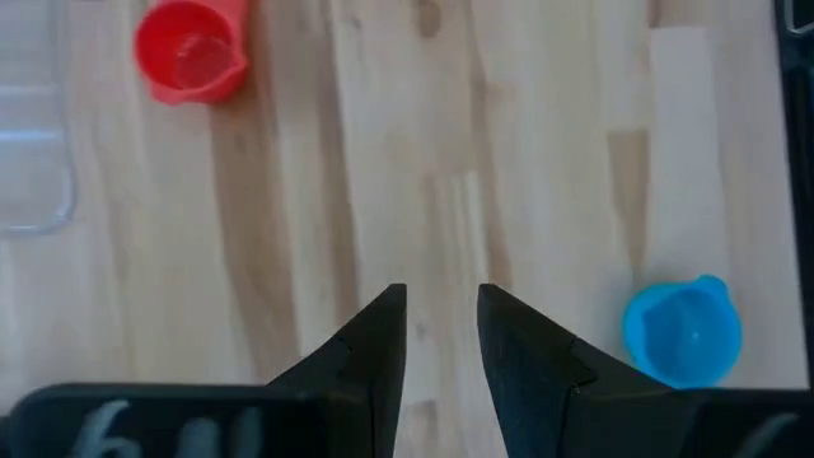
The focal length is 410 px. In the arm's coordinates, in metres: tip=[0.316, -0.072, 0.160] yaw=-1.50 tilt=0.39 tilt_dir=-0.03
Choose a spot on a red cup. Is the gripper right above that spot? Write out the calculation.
Red cup: pixel (191, 47)
Spot straight below the gripper: (416, 270)
Gap right in the picture ~ -0.145 m
Gap up in the picture ~ 0.145 m
Picture right, in the arm's axes = (cos(yaw), sin(yaw)) = (cos(-1.50), sin(-1.50)) = (0.071, -0.997)
Picture up, in the arm's axes = (-sin(yaw), cos(yaw)) = (0.997, 0.071)
Move = gap right * picture right + gap up * picture up = -0.145 * (0.071, -0.997) + 0.145 * (0.997, 0.071) = (0.134, 0.155) m
Target = tip + move = (0.316, -0.072) + (0.134, 0.155) = (0.450, 0.083) m
Distance to move = sqrt(0.134**2 + 0.155**2) = 0.205 m
Lined up (within 0.02 m)? 0.205 >= 0.02, so no
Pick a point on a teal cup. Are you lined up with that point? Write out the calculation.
Teal cup: pixel (683, 332)
Spot straight below the gripper: (416, 270)
Gap right in the picture ~ 0.173 m
Gap up in the picture ~ -0.040 m
Picture right, in the arm's axes = (cos(yaw), sin(yaw)) = (cos(-1.50), sin(-1.50)) = (0.071, -0.997)
Picture up, in the arm's axes = (-sin(yaw), cos(yaw)) = (0.997, 0.071)
Move = gap right * picture right + gap up * picture up = 0.173 * (0.071, -0.997) + (-0.040) * (0.997, 0.071) = (-0.028, -0.175) m
Target = tip + move = (0.316, -0.072) + (-0.028, -0.175) = (0.288, -0.247) m
Distance to move = sqrt((-0.028)**2 + (-0.175)**2) = 0.177 m
Lined up (within 0.02 m)? 0.177 >= 0.02, so no
